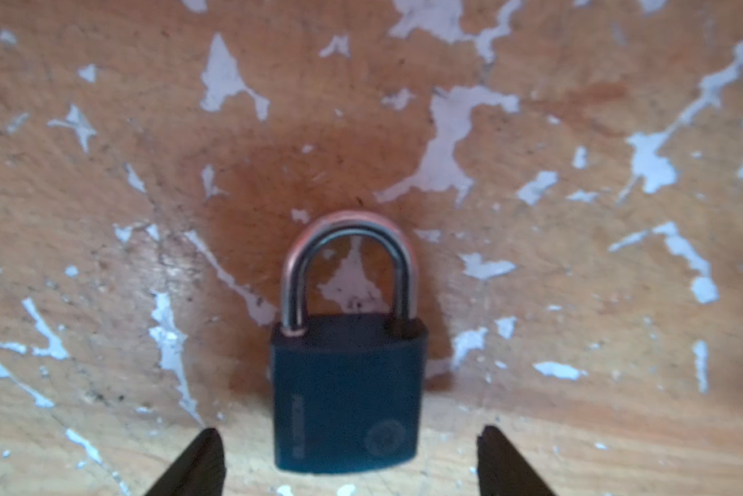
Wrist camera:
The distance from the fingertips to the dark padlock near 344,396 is 0.015 m.
